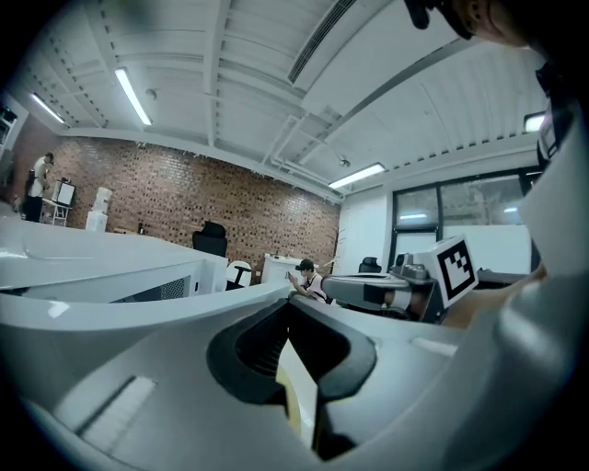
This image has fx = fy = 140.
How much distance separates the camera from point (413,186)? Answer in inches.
approximately 85.6 inches
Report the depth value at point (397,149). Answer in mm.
approximately 1778 millimeters
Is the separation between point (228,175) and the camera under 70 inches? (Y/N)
N
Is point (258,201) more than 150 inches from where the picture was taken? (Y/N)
N
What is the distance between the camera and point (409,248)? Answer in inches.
approximately 84.7 inches
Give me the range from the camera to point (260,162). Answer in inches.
approximately 107.9 inches
